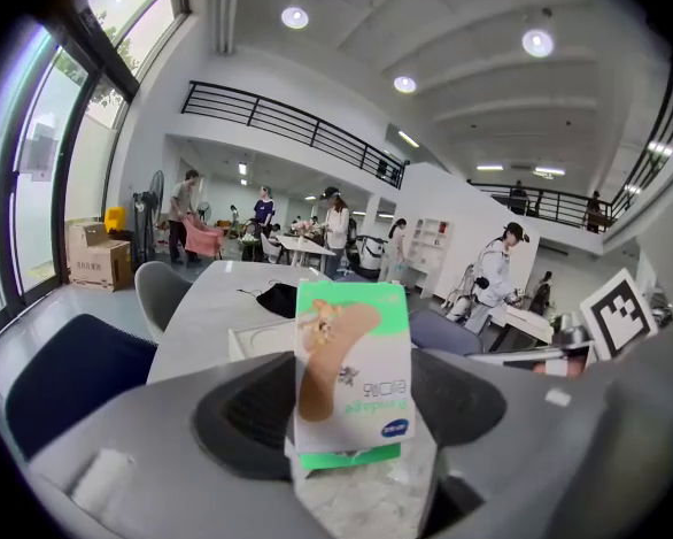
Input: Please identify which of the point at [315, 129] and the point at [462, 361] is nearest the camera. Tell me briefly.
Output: The point at [462, 361], it seems.
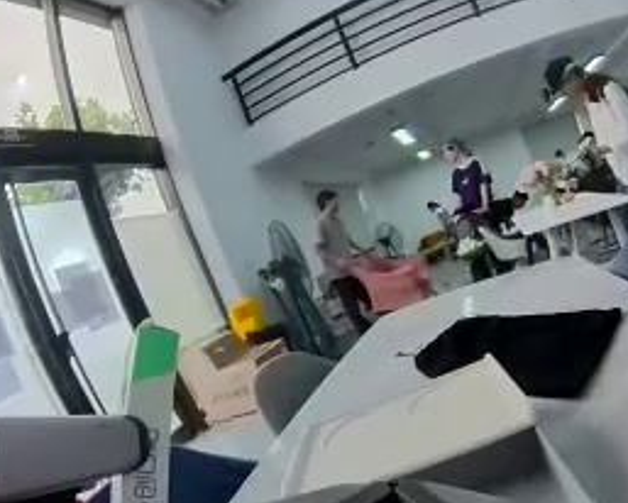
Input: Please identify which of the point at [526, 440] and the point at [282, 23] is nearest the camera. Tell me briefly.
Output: The point at [526, 440], it seems.
